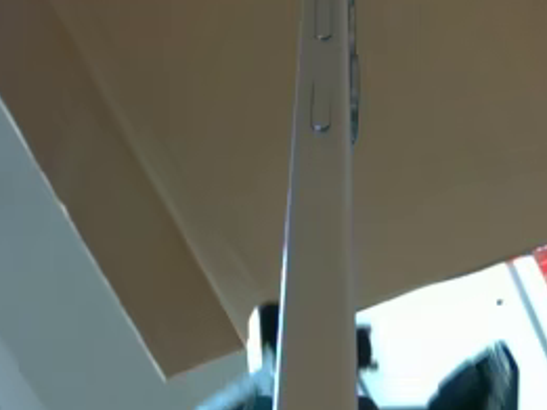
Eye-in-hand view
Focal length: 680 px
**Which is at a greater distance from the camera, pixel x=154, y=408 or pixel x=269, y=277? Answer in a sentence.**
Pixel x=154, y=408 lies farther out.

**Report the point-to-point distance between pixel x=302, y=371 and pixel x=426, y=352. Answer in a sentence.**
It comes to 2329 mm.

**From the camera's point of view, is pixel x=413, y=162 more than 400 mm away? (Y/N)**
Y

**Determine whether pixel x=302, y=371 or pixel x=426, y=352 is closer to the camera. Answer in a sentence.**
Pixel x=302, y=371 is the nearer one.

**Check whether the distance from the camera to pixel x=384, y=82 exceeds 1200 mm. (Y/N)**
N

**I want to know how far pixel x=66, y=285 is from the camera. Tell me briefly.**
Around 2683 mm.

